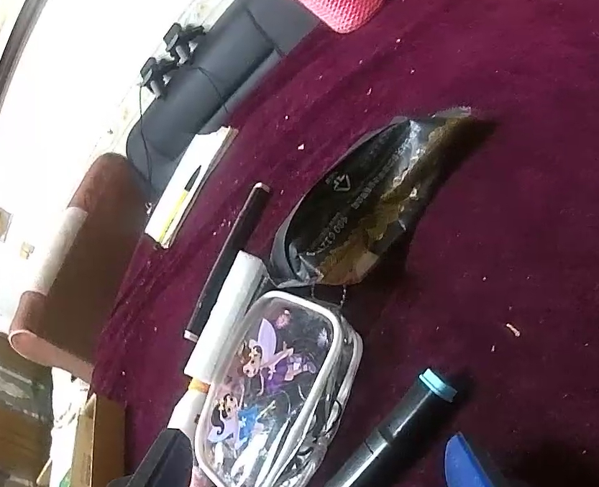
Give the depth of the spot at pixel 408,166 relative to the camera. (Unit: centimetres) 21.2 cm
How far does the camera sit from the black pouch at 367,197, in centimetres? 21.3 cm
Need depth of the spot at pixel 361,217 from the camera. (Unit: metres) 0.210 m
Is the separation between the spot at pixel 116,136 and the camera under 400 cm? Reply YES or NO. YES
